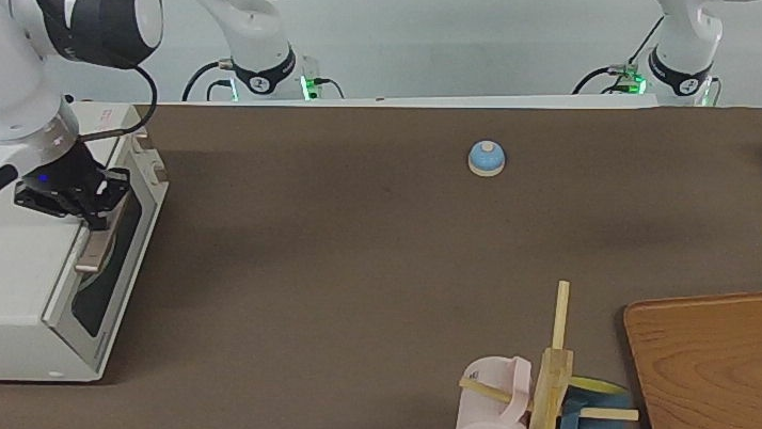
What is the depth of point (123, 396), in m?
0.905
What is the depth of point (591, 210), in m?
1.107
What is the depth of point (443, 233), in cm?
107.4
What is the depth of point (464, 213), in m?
1.100
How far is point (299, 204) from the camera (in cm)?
110.5
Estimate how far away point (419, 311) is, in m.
0.991
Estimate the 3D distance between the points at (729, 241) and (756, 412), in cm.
29.0
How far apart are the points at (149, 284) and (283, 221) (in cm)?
22.1
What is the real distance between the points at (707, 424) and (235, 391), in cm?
64.9
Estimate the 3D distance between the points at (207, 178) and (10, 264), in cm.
38.5
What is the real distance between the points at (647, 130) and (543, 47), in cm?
79.6
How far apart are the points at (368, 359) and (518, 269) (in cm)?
27.1
